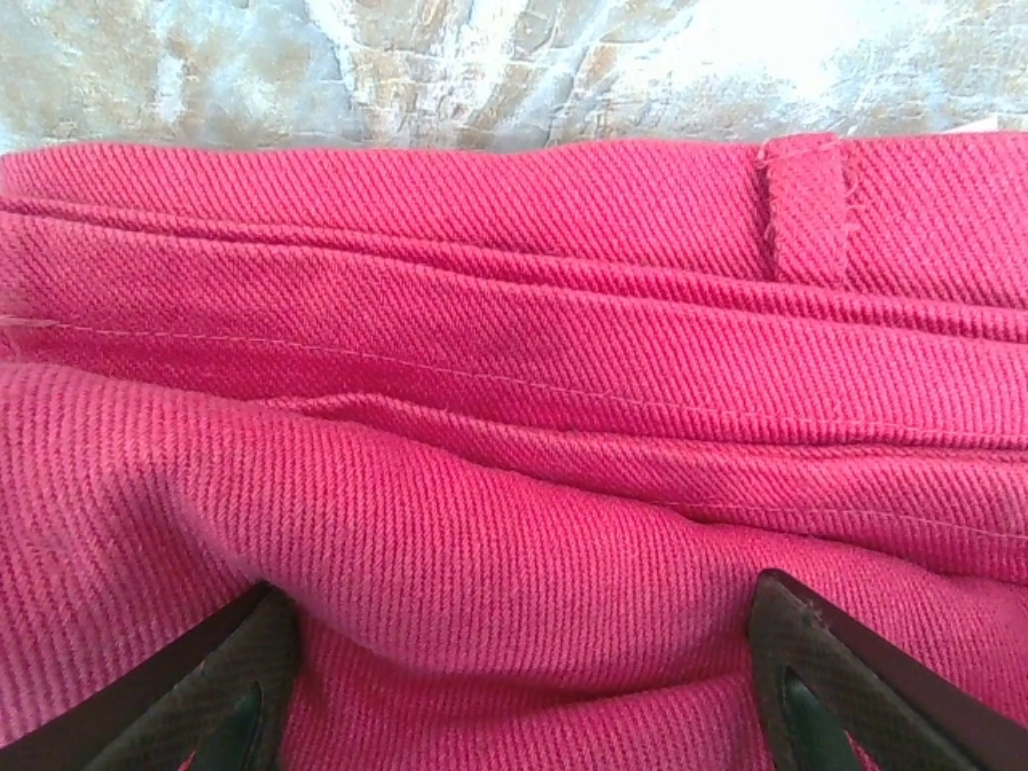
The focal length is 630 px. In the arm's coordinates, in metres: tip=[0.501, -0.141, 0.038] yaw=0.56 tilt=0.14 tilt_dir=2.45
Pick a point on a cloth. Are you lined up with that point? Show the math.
Cloth: pixel (511, 408)
Going straight down, the gripper lands at: (522, 608)
Error right in the picture: about -0.001 m
Error up in the picture: about 0.029 m
Picture right, in the arm's axes = (cos(yaw), sin(yaw)) = (cos(0.56), sin(0.56)) = (0.847, 0.531)
Picture up, in the arm's axes = (-sin(yaw), cos(yaw)) = (-0.531, 0.847)
Move = error right * picture right + error up * picture up = -0.001 * (0.847, 0.531) + 0.029 * (-0.531, 0.847) = (-0.016, 0.024) m
Target = tip + move = (0.501, -0.141) + (-0.016, 0.024) = (0.485, -0.117) m
Distance to move = sqrt((-0.016)^2 + 0.024^2) = 0.029 m
Lined up (within 0.02 m)? 0.029 >= 0.02, so no
